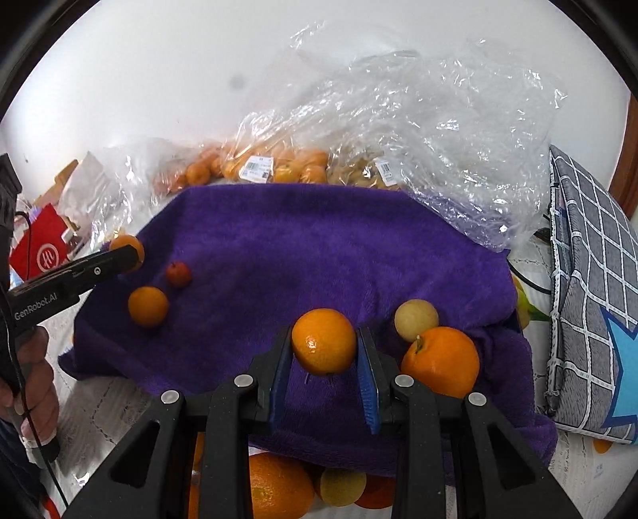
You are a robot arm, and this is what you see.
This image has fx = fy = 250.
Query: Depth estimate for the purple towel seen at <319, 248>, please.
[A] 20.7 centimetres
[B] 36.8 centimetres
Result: [A]
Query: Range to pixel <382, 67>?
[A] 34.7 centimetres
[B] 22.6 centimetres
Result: [B]
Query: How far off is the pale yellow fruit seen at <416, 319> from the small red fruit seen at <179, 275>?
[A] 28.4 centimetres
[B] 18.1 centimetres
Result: [B]
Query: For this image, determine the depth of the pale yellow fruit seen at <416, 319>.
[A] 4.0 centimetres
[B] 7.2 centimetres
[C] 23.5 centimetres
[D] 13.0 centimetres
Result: [D]
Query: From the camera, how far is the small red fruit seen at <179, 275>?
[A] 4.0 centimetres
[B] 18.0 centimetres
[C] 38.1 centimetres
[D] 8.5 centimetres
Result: [B]
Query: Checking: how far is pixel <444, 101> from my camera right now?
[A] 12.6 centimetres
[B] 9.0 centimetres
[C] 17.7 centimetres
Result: [C]
